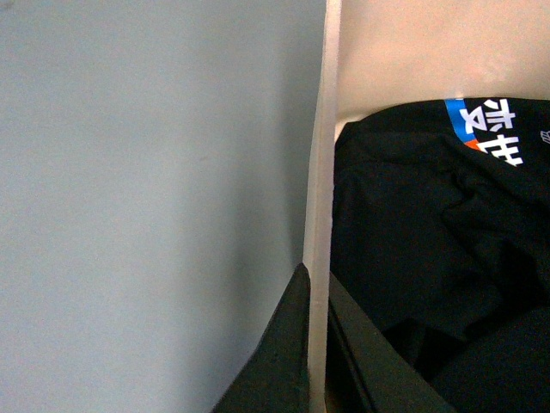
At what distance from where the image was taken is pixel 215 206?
35.6 centimetres

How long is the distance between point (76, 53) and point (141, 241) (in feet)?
0.78

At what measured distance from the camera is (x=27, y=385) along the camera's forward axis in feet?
1.07

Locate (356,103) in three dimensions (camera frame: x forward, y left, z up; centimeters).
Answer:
(26.4, -6.3, 8.3)

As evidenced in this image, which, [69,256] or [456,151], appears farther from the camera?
[69,256]

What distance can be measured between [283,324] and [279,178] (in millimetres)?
294

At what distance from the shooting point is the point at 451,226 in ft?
0.83

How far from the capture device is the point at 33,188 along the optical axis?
0.37 m

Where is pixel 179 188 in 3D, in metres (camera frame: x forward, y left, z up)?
(0.361, 0.101, 0.024)

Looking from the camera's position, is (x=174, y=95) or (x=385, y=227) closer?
(x=385, y=227)

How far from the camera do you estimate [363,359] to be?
0.07 meters

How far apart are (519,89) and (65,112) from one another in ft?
1.44

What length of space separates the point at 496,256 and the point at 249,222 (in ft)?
0.70

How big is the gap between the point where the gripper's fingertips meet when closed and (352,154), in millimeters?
185

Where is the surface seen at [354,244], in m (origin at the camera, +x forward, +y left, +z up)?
(0.250, -0.058, -0.024)

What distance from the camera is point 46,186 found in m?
0.37

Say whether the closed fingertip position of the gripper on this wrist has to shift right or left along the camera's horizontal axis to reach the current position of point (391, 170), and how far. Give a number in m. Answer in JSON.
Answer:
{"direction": "right", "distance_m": 0.079}

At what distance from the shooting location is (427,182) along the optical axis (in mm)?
262

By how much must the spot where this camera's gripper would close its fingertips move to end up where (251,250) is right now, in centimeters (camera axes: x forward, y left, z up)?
(24.4, 3.4, -2.1)

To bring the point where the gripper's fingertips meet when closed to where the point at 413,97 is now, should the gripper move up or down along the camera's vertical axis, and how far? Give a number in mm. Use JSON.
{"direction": "up", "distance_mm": 107}

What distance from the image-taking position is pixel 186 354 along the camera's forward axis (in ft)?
1.07

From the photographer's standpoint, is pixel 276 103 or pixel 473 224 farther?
pixel 276 103

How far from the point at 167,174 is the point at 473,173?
286mm

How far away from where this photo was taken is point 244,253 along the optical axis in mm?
346

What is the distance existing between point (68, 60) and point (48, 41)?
0.04 metres
